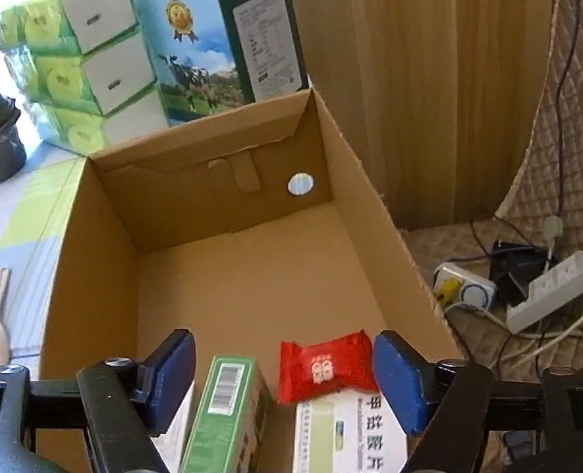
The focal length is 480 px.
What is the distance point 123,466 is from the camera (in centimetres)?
6.1

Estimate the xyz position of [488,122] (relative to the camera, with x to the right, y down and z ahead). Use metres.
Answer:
(0.369, -0.211, 0.857)

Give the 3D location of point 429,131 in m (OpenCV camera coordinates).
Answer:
(0.250, -0.188, 0.854)

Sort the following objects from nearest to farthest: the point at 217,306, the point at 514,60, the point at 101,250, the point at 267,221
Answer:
1. the point at 101,250
2. the point at 217,306
3. the point at 267,221
4. the point at 514,60

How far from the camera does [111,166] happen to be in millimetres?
414

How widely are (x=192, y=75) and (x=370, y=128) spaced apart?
35.3cm

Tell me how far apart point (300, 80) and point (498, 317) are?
1.522 ft

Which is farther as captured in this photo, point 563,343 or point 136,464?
point 563,343

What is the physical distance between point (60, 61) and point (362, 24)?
0.444m

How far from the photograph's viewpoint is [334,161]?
41.0 cm

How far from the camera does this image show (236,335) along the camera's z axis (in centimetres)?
40.0

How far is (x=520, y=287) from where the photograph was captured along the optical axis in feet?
2.307

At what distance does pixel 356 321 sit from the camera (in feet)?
1.275

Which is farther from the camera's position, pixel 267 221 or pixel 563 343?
pixel 563 343

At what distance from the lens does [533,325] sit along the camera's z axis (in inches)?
26.81

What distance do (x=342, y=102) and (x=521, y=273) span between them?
0.402 metres

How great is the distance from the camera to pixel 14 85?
0.664 metres

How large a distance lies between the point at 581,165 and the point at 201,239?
22.35 inches

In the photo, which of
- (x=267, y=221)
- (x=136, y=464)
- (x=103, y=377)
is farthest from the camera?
(x=267, y=221)

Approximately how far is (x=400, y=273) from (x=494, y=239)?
0.618 meters

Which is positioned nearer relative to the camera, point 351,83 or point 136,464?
point 136,464

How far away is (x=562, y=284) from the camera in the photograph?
2.034 ft

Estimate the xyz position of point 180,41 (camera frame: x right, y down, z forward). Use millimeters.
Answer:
(-136, -239, 564)
